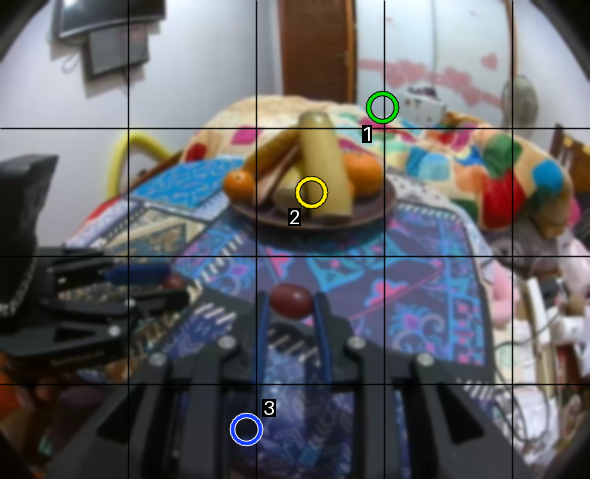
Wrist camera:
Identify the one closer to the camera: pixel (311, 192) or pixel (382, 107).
Pixel (311, 192), it seems.
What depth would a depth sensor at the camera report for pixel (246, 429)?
Pixel (246, 429) sits about 9.1 cm away.
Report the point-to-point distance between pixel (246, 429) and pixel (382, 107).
Around 217.1 cm, point to point.
